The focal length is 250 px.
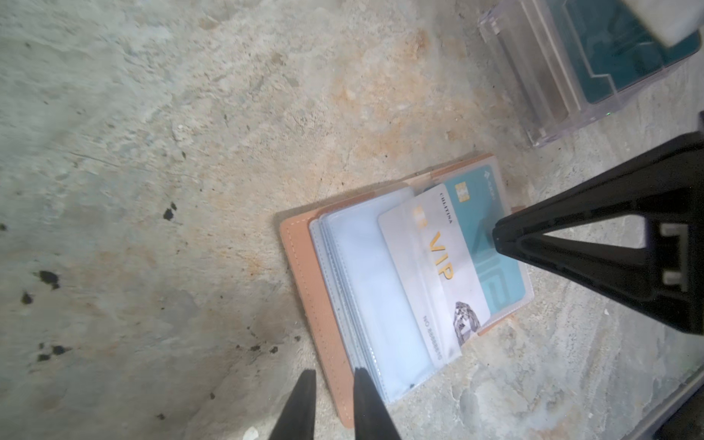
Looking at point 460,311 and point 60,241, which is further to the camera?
point 460,311

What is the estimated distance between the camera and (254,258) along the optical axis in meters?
0.115

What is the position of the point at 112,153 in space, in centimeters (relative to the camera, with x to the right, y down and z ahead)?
(-9.7, -2.5, 9.8)

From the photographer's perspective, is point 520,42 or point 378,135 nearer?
point 378,135

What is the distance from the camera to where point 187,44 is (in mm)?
115

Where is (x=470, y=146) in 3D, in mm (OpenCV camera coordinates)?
(80, -46, 182)

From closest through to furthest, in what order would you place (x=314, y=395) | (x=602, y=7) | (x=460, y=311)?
(x=314, y=395) < (x=460, y=311) < (x=602, y=7)

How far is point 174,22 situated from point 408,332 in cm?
17.6

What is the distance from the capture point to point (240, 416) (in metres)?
0.105

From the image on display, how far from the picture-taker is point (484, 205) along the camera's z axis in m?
0.164

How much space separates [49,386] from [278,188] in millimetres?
109

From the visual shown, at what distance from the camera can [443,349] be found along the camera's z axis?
5.40 inches

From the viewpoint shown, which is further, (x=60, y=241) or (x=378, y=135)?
(x=378, y=135)

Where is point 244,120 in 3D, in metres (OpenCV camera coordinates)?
(-0.052, -0.044, 0.121)

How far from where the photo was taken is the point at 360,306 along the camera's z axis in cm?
12.3

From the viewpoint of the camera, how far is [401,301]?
13.1 centimetres

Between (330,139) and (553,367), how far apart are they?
0.225 metres

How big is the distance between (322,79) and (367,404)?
14.1 cm

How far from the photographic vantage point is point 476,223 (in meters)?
0.160

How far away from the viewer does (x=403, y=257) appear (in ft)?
0.436

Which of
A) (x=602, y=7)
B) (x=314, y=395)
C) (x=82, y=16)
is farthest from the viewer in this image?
(x=602, y=7)

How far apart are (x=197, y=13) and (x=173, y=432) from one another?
0.172 meters

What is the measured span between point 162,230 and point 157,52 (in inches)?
2.87
